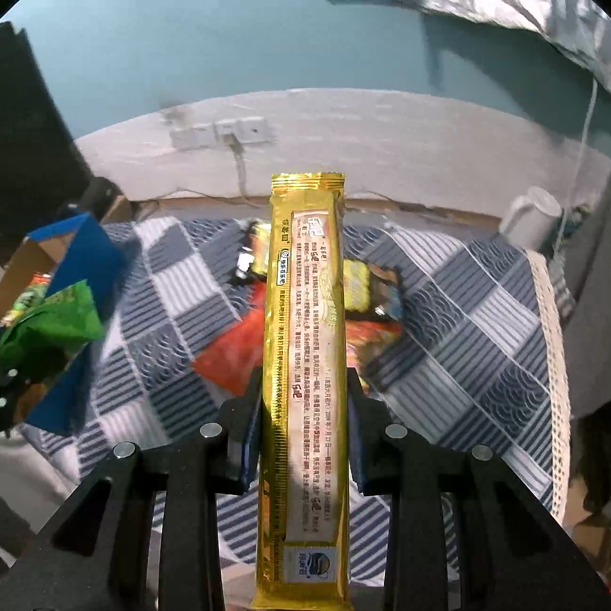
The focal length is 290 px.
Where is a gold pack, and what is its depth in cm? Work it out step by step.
Pixel: (305, 376)
Endpoints: (262, 391), (346, 391)
Size in pixels = 346 - 262 = 84 px
Actual size ≈ 2.8 cm
Distance = focal length × actual size / size in pixels = 290 × 2.8 / 84 = 9.7 cm
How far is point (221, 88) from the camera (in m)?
0.612
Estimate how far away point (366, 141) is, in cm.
70.7
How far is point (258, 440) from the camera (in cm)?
8.5
